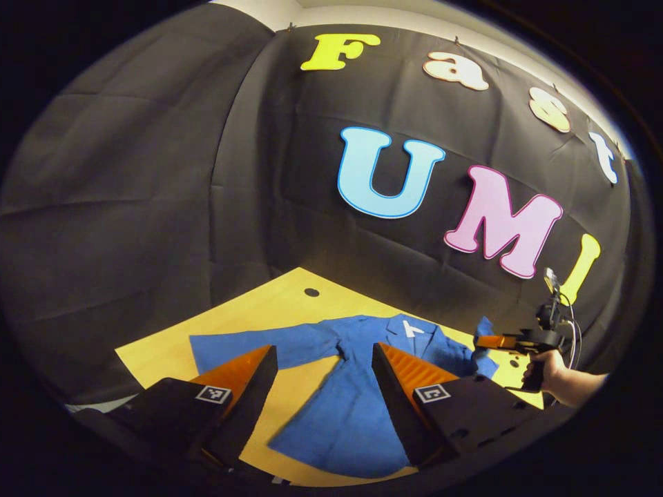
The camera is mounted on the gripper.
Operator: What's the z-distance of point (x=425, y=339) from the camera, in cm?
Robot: It's 50.8 centimeters away.
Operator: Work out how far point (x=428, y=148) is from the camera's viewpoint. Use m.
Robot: 0.483 meters or so.
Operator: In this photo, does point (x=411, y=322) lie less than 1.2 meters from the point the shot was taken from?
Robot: Yes.
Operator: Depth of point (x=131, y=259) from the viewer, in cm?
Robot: It's 46.9 centimeters away.
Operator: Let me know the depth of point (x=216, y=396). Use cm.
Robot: Approximately 5.7 centimeters.
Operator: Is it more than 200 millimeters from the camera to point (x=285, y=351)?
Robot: Yes.
